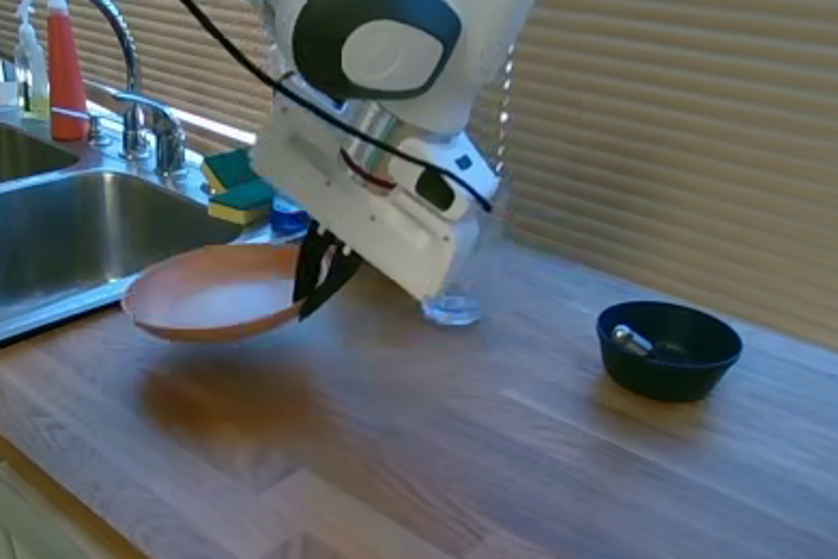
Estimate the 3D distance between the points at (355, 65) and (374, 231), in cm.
16.8
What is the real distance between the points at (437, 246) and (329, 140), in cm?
11.6
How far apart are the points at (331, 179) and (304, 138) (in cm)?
3.9
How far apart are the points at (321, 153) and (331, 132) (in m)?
0.021
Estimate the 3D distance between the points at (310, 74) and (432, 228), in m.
0.162
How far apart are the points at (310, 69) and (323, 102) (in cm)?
14.4
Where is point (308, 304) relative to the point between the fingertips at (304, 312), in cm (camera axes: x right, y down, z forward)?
0.4, -0.6, -2.1
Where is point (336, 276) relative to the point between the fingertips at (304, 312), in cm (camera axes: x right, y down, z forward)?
2.7, -2.6, -5.0
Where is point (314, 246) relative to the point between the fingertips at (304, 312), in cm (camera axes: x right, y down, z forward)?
0.9, -5.1, -5.0
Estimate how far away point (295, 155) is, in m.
0.668
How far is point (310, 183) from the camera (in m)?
0.671
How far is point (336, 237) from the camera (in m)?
0.686
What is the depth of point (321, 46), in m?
0.495
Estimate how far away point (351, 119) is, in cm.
60.6
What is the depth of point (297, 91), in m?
0.660
